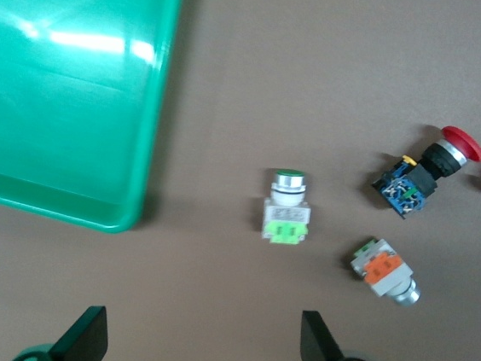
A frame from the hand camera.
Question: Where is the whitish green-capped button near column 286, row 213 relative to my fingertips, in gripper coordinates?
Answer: Right 6.2 centimetres, up 4.3 centimetres and forward 12.4 centimetres.

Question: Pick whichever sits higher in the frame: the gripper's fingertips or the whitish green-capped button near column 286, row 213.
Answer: The whitish green-capped button near column 286, row 213.

